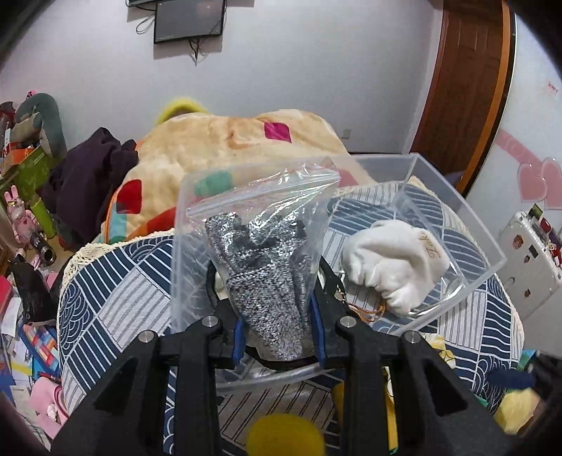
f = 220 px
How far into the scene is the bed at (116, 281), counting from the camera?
Approximately 167 mm
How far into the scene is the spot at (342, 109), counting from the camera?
Approximately 1457 mm
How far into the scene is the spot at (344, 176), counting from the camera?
Approximately 214 mm
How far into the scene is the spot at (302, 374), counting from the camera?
Approximately 75 mm
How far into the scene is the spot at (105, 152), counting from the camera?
Approximately 387 mm
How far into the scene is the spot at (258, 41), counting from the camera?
Approximately 932 mm
